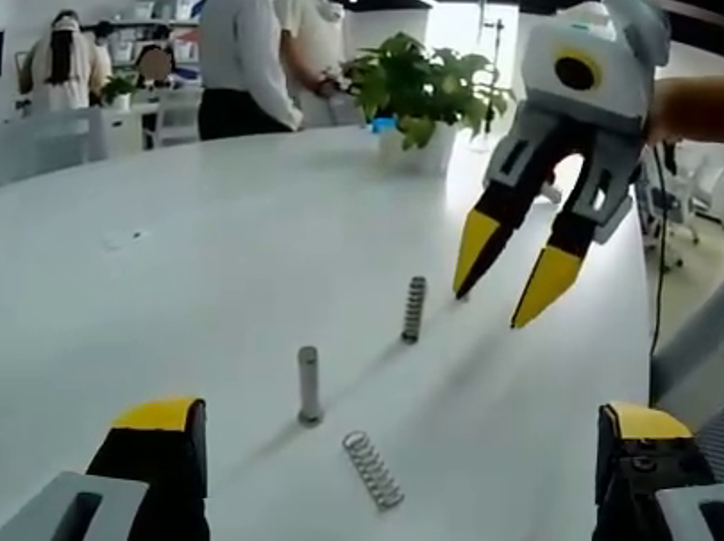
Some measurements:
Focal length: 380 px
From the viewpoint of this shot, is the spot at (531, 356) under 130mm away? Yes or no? No
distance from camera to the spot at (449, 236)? 522mm
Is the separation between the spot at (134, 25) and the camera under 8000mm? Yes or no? Yes
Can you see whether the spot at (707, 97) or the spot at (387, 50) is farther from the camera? The spot at (387, 50)
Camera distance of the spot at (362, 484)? 191mm
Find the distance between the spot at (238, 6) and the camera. 1005mm
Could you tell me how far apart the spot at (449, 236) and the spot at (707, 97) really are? 380mm
